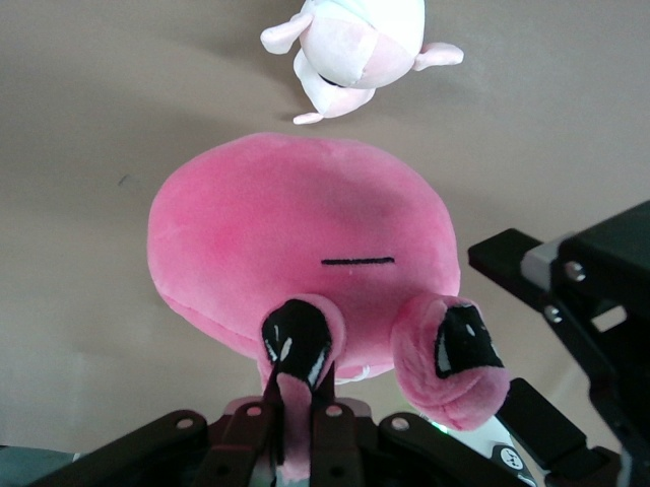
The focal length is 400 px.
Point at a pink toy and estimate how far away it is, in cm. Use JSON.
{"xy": [306, 251], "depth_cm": 17.4}
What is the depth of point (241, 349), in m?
0.187
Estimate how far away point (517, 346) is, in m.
0.675
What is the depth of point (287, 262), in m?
0.174
